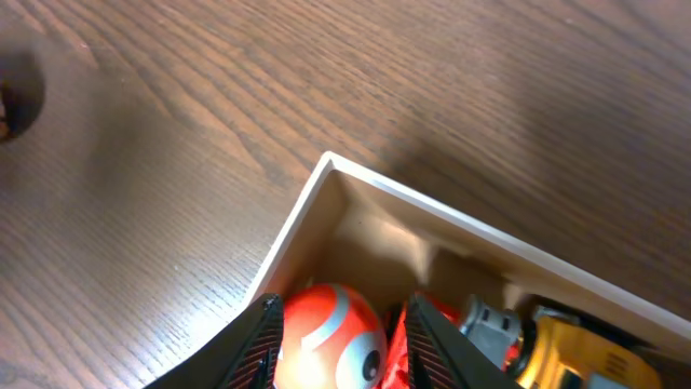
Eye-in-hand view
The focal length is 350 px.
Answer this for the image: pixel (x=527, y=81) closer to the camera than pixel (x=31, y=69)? yes
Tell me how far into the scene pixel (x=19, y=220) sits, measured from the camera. ~24.7 cm
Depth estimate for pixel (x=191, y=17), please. ~26.6 cm
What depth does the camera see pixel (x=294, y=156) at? ~23.8 cm
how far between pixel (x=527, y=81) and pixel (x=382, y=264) ~15.5 cm
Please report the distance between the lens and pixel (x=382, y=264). ~21.8 cm
